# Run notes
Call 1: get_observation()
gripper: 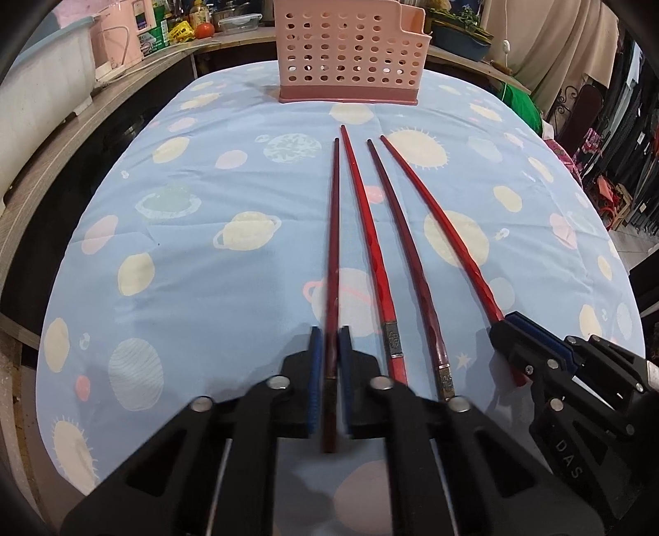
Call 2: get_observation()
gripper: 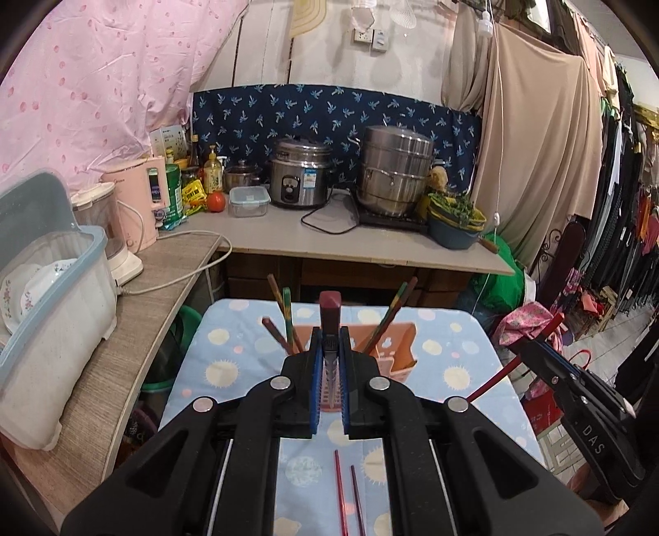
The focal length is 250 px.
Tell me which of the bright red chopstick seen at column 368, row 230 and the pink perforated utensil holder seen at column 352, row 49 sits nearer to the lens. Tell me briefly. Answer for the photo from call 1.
That's the bright red chopstick.
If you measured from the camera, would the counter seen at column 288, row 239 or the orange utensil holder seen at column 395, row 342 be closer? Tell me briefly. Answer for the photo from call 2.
Should be the orange utensil holder.
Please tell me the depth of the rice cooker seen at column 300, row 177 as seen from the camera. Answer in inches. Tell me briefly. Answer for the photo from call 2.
It's 35.3 inches away.
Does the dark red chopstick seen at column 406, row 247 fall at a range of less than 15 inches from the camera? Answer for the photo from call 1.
Yes.
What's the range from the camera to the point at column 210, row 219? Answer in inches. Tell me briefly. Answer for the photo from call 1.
Its depth is about 6.5 inches.
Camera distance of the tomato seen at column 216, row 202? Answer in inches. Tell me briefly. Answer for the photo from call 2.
Somewhere near 34.4 inches.
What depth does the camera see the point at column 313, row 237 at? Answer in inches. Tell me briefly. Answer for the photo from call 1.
Roughly 6.3 inches from the viewpoint.
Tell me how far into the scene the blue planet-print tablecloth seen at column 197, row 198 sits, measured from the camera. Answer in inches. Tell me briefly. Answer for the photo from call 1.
The depth is 7.0 inches.
